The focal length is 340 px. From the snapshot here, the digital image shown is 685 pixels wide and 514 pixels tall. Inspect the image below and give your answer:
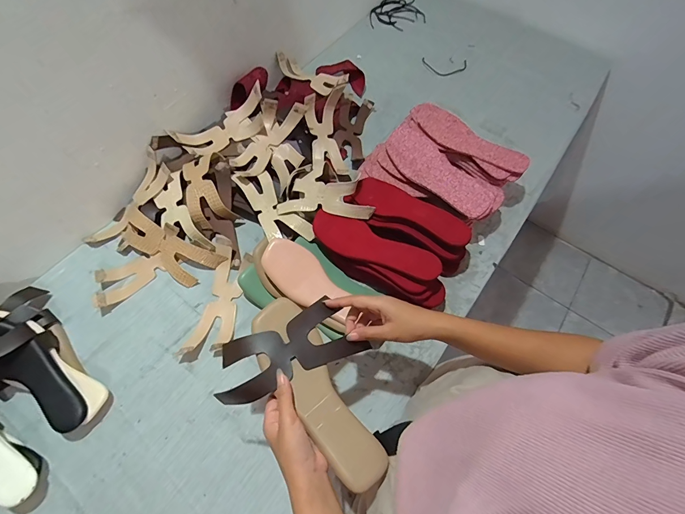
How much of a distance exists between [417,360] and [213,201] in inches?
18.48

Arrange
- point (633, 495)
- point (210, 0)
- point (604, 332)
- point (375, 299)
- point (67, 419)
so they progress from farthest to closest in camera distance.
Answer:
1. point (604, 332)
2. point (210, 0)
3. point (67, 419)
4. point (375, 299)
5. point (633, 495)

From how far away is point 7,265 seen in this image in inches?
23.12

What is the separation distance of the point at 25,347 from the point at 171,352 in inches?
7.97

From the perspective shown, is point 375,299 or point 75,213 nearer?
point 375,299

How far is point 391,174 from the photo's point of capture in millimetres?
690

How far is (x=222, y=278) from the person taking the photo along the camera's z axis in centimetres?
64.4

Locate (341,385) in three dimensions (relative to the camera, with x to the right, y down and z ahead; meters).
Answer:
(-0.002, 0.213, 0.564)

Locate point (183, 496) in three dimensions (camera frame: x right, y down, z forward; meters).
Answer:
(-0.230, 0.345, 0.490)

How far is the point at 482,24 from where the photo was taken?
105.6 cm

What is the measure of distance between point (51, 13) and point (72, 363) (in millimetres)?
522

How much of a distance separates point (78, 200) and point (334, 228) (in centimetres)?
47.0

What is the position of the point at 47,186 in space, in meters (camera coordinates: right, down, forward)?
(-0.493, -0.118, 0.568)

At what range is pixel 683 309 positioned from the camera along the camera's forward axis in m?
1.40

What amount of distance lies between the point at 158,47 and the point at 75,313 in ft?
1.62

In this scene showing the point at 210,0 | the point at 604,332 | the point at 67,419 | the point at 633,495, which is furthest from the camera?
the point at 604,332

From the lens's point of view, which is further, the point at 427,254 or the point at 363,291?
the point at 363,291

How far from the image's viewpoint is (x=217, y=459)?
51.2cm

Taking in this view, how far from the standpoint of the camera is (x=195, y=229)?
0.64 meters

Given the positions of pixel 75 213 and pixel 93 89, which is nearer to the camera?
pixel 93 89

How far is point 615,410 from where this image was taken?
0.19m

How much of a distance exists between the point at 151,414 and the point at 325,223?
42.1 centimetres

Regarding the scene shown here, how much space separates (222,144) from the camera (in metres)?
0.72
